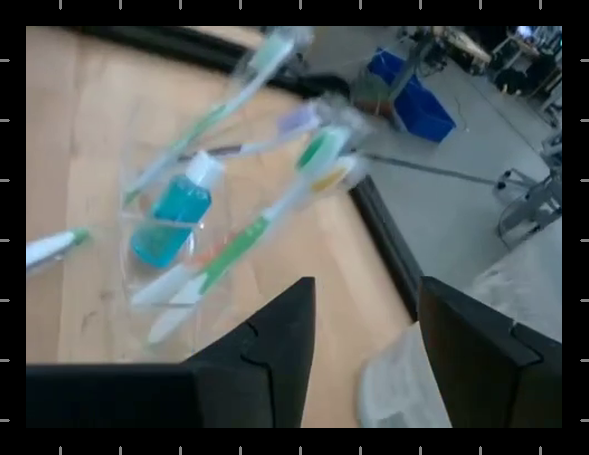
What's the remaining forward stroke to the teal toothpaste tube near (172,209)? Approximately 151 mm.
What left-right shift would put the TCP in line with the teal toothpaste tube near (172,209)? 125 mm left.
